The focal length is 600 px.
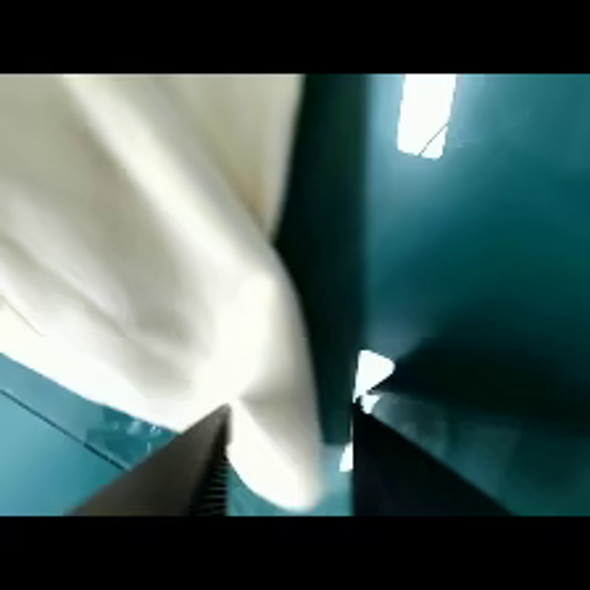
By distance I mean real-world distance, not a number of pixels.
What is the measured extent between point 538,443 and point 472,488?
0.072 ft

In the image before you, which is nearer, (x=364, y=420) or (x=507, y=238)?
(x=507, y=238)

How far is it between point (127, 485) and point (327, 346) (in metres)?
0.059

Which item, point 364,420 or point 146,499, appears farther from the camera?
point 364,420

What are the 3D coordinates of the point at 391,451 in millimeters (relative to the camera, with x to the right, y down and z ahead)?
(30, 28, 134)

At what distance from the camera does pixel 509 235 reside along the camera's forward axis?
0.107 metres

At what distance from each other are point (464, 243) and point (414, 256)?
0.41 inches

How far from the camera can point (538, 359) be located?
0.384 ft

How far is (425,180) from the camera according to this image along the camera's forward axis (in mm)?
110

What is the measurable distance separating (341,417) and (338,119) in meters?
0.077

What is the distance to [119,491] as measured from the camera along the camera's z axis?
112 mm

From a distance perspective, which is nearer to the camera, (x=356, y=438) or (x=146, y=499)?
(x=146, y=499)

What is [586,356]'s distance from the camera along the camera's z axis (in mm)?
111

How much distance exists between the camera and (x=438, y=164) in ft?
0.352

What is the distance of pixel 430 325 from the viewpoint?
12.7 centimetres

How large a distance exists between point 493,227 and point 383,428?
6.0 centimetres

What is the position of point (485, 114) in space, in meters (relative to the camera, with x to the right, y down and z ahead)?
(0.037, -0.035, 0.099)

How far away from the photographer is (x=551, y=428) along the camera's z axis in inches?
4.86

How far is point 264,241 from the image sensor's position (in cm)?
13.1

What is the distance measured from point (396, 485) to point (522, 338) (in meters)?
0.039

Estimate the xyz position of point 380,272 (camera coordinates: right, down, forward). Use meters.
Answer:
(0.026, -0.012, 0.126)
